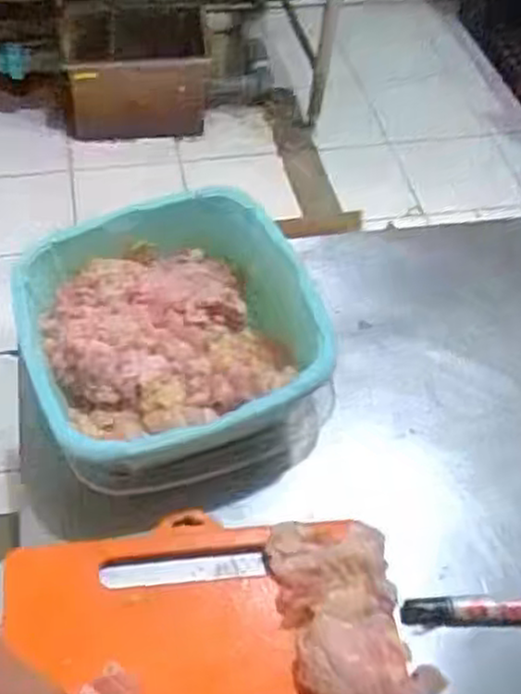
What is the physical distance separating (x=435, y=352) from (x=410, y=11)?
170.5 centimetres

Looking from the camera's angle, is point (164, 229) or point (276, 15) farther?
point (276, 15)

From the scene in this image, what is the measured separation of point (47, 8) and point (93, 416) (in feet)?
6.514

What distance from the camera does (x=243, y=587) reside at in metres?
0.480

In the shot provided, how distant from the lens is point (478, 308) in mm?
642

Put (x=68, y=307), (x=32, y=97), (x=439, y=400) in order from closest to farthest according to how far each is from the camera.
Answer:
(x=68, y=307) → (x=439, y=400) → (x=32, y=97)

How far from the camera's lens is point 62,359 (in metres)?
0.506

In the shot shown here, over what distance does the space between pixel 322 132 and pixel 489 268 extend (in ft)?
5.105

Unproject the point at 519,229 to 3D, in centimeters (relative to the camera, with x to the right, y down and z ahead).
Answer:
(22.8, -10.5, 68.9)

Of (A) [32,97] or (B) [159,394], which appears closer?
(B) [159,394]

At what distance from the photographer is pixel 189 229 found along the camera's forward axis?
1.882 ft

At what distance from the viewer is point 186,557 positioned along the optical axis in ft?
1.631

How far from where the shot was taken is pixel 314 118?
2.108 metres

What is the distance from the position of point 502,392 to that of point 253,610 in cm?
26.7

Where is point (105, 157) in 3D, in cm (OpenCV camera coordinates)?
(-44.2, -53.9, 206.2)

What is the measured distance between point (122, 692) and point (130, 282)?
280 millimetres

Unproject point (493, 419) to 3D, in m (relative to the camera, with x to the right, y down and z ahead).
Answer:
(0.176, 0.055, 0.589)

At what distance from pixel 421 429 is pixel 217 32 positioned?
2106mm

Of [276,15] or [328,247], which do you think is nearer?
[328,247]

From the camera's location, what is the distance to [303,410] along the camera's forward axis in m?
0.540

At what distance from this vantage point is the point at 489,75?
2.081 metres

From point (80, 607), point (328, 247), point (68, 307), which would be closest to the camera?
point (80, 607)

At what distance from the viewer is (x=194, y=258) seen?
585mm
